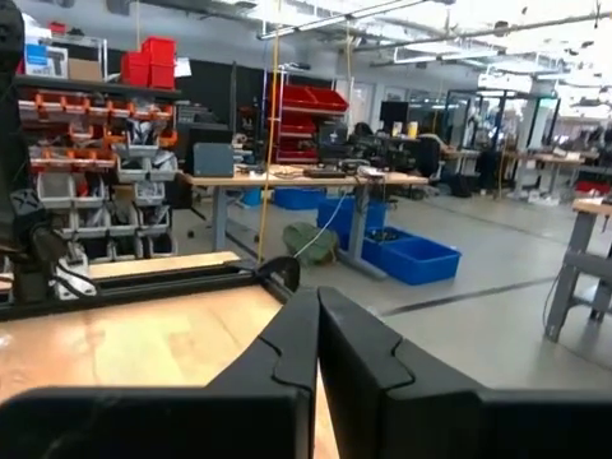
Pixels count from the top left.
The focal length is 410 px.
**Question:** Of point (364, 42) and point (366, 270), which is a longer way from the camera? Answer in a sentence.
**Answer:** The more distant is point (364, 42).

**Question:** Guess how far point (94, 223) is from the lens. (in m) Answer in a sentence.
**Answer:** The camera is 2.03 metres from point (94, 223).

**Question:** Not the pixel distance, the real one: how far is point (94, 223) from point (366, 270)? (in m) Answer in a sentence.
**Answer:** My estimate is 2.01 metres.

